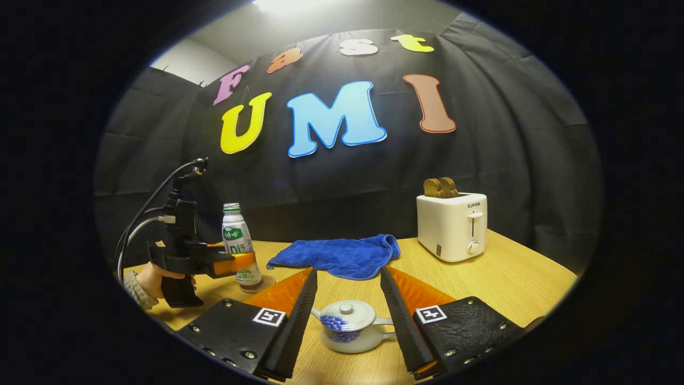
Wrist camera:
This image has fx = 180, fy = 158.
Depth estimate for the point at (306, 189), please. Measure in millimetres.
About 591 millimetres
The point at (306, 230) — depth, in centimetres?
About 60.7 centimetres
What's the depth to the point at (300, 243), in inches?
About 21.6 inches
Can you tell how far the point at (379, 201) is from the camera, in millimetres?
About 547 millimetres
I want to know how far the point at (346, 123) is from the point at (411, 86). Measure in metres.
About 0.336 metres
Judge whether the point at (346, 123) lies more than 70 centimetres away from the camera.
No
